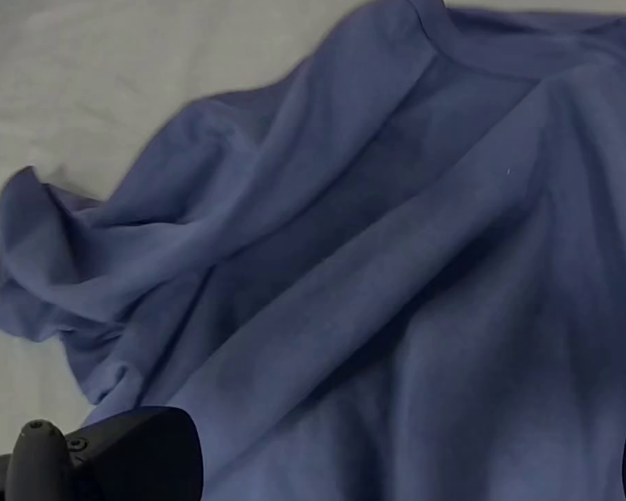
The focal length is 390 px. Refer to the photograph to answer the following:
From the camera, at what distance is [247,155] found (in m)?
0.161

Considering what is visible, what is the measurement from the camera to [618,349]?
114 mm

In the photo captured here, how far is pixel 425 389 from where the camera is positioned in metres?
0.123

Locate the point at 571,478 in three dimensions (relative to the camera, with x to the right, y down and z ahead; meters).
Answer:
(0.083, 0.083, 0.101)

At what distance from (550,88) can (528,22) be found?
7.1cm

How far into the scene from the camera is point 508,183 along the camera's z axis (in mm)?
138

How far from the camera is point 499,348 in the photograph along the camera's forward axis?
0.122 metres

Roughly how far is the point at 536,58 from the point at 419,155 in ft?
0.307

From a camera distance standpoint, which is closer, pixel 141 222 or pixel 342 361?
pixel 342 361

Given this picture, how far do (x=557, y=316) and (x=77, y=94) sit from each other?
336 millimetres

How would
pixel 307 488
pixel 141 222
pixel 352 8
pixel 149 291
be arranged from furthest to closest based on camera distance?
pixel 352 8, pixel 141 222, pixel 149 291, pixel 307 488

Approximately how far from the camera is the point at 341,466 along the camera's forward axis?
0.123 m

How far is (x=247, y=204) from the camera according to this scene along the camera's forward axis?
151 millimetres

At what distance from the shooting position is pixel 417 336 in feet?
0.437

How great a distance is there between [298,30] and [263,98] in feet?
0.248

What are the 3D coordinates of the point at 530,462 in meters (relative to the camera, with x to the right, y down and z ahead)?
(0.069, 0.075, 0.107)

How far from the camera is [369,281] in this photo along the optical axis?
138 mm

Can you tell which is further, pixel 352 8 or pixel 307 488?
pixel 352 8

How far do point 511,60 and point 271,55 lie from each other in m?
0.140

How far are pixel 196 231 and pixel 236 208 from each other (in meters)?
0.019

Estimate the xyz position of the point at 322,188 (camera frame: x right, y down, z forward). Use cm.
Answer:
(0.4, -2.6, 16.2)

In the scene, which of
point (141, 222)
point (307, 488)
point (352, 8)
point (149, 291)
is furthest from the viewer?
point (352, 8)
